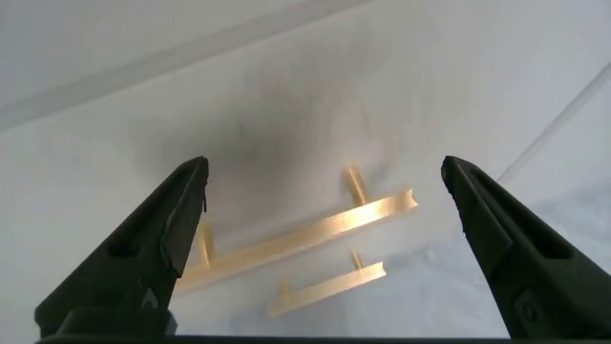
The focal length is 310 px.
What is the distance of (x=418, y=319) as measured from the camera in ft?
1.770

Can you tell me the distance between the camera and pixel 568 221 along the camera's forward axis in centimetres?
55.5

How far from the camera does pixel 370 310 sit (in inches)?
22.12

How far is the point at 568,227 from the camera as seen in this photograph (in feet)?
1.805

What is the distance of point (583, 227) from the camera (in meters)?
0.548

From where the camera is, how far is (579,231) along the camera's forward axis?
1.793 feet

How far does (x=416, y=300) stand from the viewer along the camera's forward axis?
55.3cm

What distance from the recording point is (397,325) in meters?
0.543
